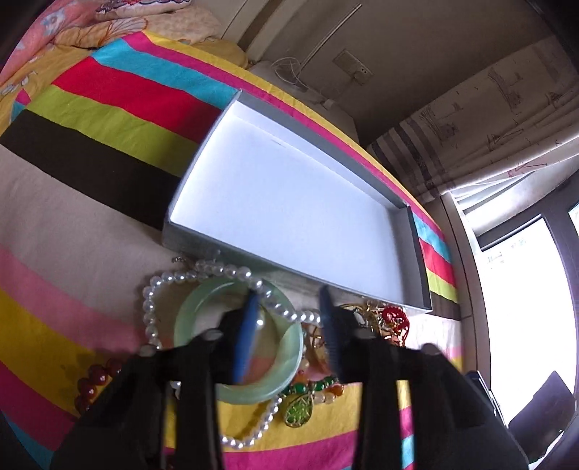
Query: Give me the depth of point (305, 99).
1. 3.085 m
2. 0.714 m
3. 0.344 m
4. 1.484 m
Result: 2
Query: depth from camera for point (164, 306)
1. 0.108 m
2. 0.214 m
Result: 1
Query: Has point (213, 62) got more than 0.5 m of space between it and the camera?
1. No
2. Yes
Result: 1
Query: In this photo, does point (184, 94) lie less than 0.4 m from the point the shot was taken from?
1. No
2. Yes
Result: 2
Query: camera to point (119, 323) distance pls
1. 0.144 m
2. 0.089 m
Result: 2
Query: What is the depth value of point (287, 201)?
1. 0.317 m
2. 0.197 m
Result: 2
Query: Can you tell how far point (275, 366) is from the camera?
1. 0.117 m
2. 0.068 m
Result: 1
